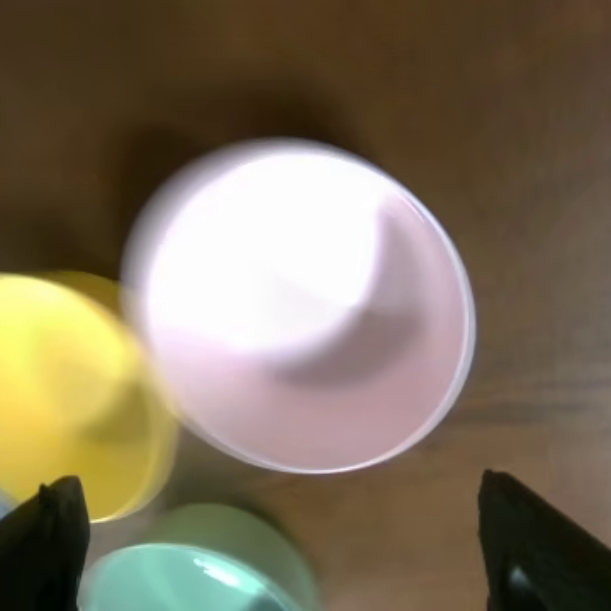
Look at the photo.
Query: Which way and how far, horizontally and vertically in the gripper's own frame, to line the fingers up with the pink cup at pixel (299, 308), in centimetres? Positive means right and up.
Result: 1, -3
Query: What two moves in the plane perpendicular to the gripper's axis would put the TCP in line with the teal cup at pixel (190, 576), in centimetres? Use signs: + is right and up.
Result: -5, -21
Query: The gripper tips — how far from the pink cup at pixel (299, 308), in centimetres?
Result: 16
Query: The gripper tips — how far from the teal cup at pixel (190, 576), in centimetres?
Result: 26
